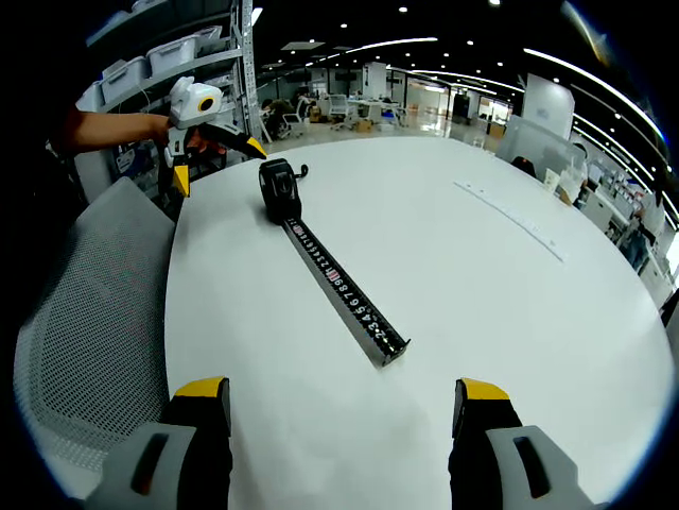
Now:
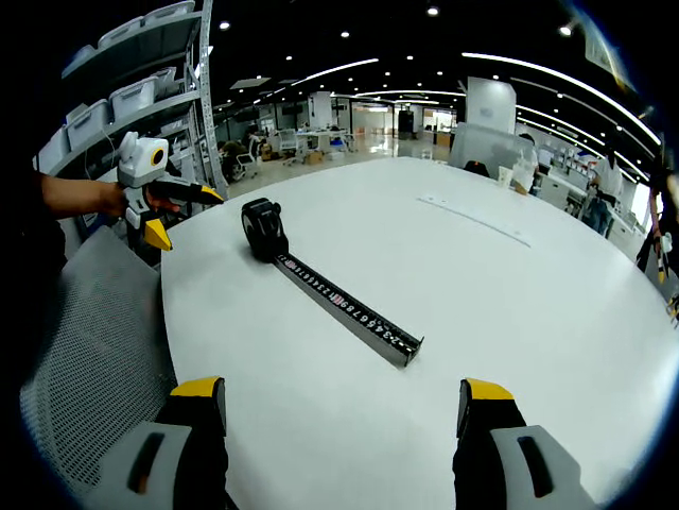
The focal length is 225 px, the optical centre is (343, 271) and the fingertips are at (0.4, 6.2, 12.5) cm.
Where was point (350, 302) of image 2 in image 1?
[345, 281]
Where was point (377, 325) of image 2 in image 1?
[365, 313]
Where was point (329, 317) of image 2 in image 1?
[322, 293]
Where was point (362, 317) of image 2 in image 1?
[353, 300]
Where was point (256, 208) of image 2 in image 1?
[272, 168]
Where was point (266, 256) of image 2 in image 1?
[276, 218]
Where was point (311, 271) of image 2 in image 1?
[315, 240]
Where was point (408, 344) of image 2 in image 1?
[392, 342]
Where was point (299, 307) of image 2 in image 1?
[297, 277]
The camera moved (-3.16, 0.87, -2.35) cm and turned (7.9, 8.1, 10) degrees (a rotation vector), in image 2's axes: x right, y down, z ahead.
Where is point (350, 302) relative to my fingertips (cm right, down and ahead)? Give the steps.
Same point in image 1: (345, 281)
Lens distortion: small
Corrected for the turn = (345, 281) rotated by (-7.9, -8.1, -10) degrees = (317, 315)
Shift in x = 317 - 350 = -33 px
Pixels from centre = 317 - 343 = -26 px
Depth = (focal length * move right - pixels from centre * move ahead) / shift = (225 * (-3.16) - (-26) * (-2.35)) / (-33) = (-711 - 61.1) / (-33) = -772.1 / (-33) = 23.4 cm
Right of the camera = (x - centre x) * depth / focal length = (350 - 343) * 23.4 / 225 = 0.7 cm
Down from the camera = (y - centre y) * depth / focal length = (302 - 271) * 23.4 / 225 = 3.2 cm
From the fingertips = (right, down, depth) - fingertips = (0.7, 3.2, 23.4) - (0.4, 6.2, 12.5) = (0.3, -3.0, 10.9) cm
Between the fingers? no
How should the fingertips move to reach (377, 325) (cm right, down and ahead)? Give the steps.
Same point in image 1: (365, 313)
Lens distortion: small
Corrected for the turn = (365, 313) rotated by (-7.9, -8.1, -10) degrees = (343, 344)
Shift in x = 343 - 377 = -34 px
Pixels from centre = 343 - 343 = 0 px
Depth = (focal length * move right - pixels from centre * move ahead) / shift = (225 * (-3.16) - 0 * (-2.35)) / (-34) = (-711 - 0) / (-34) = -711 / (-34) = 20.9 cm
Right of the camera ~ 3.3 cm
Down from the camera ~ 5.2 cm
From the fingertips = (right, down, depth) - fingertips = (3.3, 5.2, 20.9) - (0.4, 6.2, 12.5) = (2.9, -1.0, 8.4) cm
Between the fingers? no
